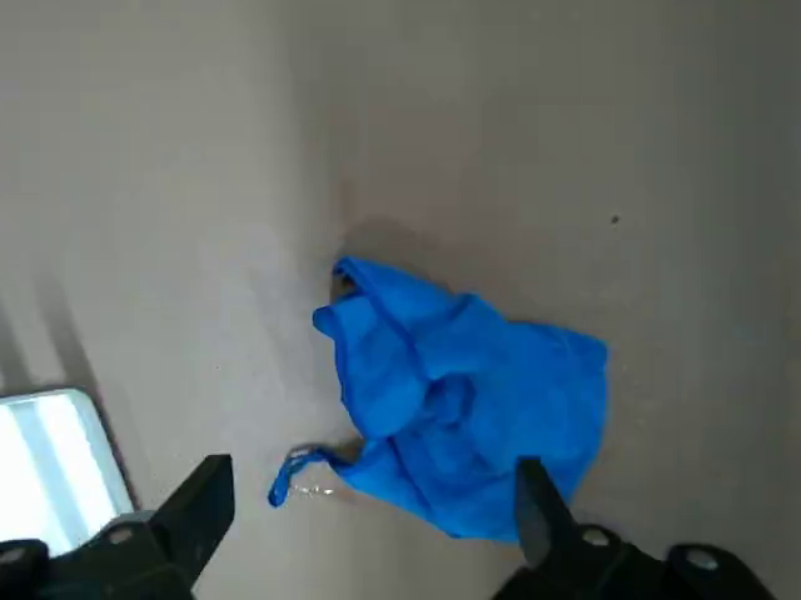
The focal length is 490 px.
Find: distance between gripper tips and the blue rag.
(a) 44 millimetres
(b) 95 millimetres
(b)
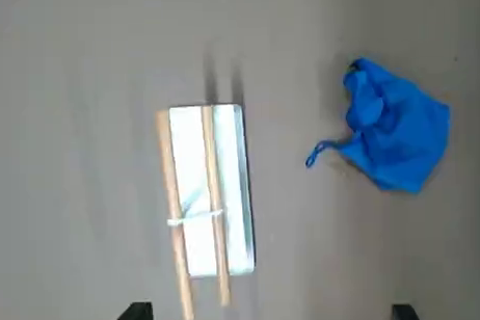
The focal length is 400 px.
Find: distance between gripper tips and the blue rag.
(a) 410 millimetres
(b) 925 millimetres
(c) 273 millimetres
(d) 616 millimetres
(a)
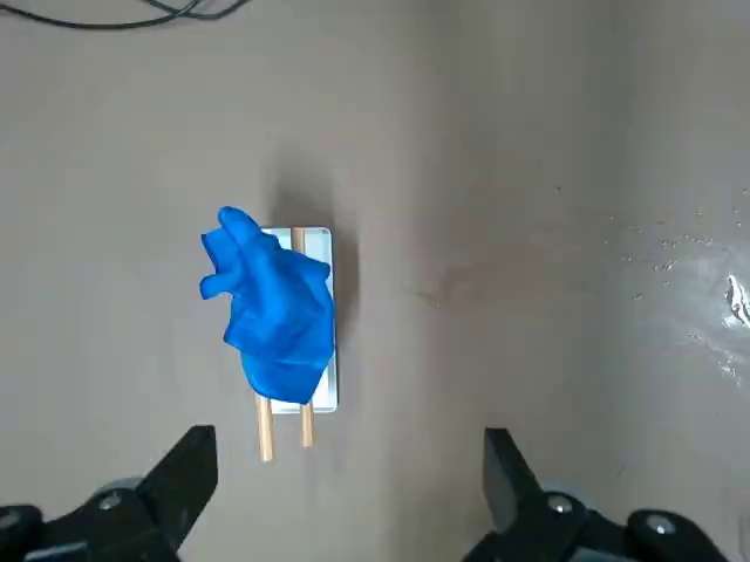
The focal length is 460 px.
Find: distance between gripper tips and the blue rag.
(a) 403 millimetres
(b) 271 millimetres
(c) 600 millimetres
(b)
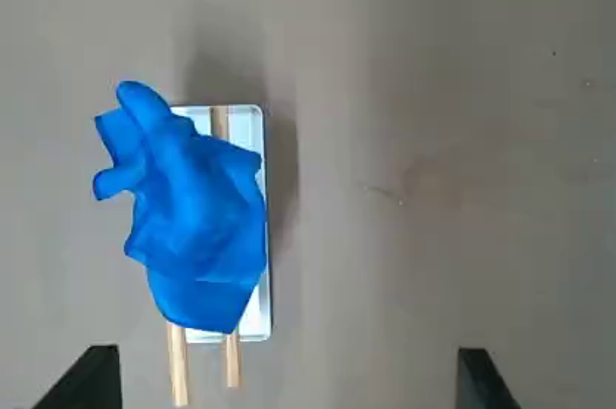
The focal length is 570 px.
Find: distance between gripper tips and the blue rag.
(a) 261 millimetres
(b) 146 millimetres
(a)
